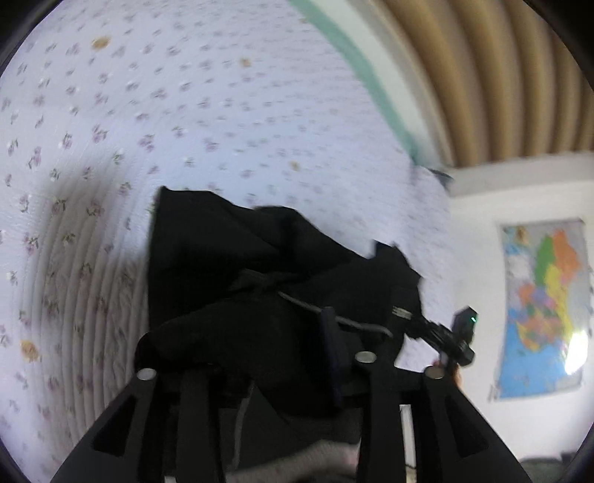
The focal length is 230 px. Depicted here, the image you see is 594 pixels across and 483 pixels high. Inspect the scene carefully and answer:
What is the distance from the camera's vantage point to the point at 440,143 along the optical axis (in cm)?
81.0

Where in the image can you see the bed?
(186, 112)

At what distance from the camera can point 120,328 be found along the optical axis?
15.8 centimetres

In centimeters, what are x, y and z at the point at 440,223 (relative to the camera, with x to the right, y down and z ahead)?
(63.8, -12.6, 83.5)

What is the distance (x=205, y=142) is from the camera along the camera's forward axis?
229mm

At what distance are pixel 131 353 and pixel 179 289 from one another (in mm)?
85

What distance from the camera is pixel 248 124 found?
27.7 centimetres

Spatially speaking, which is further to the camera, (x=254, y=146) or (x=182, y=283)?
(x=254, y=146)

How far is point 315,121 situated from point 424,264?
2.176ft

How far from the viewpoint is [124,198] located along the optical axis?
16.5 cm

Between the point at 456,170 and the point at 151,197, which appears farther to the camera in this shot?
the point at 456,170

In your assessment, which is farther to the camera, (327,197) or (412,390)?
(327,197)

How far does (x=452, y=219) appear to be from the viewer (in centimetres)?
103.1

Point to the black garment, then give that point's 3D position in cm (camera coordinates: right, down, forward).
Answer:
(230, 253), at (-6.1, 0.1, 22.1)

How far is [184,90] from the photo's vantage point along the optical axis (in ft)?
0.65

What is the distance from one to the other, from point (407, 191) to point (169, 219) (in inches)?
34.91

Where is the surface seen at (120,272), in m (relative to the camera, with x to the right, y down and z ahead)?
(-0.156, 0.018, 0.164)

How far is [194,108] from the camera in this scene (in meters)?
0.21

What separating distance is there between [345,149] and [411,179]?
529 mm
